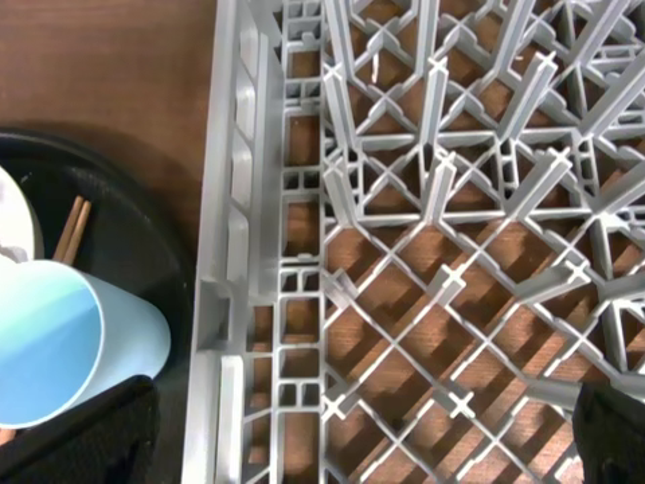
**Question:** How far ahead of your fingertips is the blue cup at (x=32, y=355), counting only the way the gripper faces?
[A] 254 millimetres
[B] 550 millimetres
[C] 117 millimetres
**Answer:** C

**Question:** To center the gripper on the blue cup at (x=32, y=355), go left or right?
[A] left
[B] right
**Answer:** A

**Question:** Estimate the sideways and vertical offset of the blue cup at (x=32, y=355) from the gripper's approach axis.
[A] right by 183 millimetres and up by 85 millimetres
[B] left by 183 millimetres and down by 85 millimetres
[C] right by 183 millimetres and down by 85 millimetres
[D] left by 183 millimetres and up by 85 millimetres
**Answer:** B

